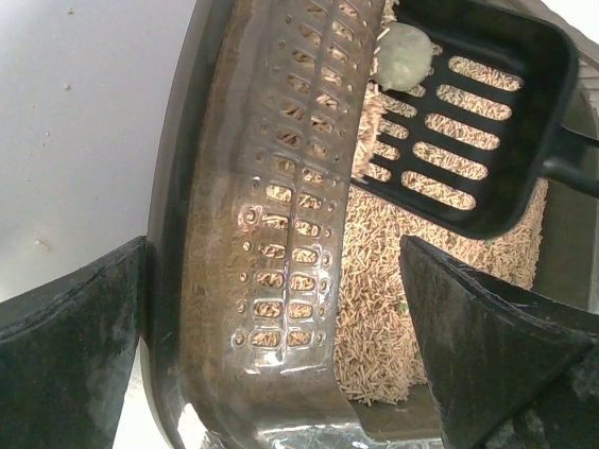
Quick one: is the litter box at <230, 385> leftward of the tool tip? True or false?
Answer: True.
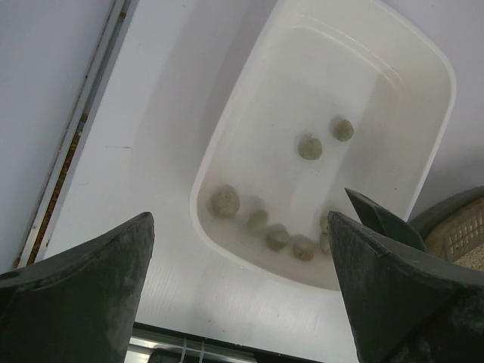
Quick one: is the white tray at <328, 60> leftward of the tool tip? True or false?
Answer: False.
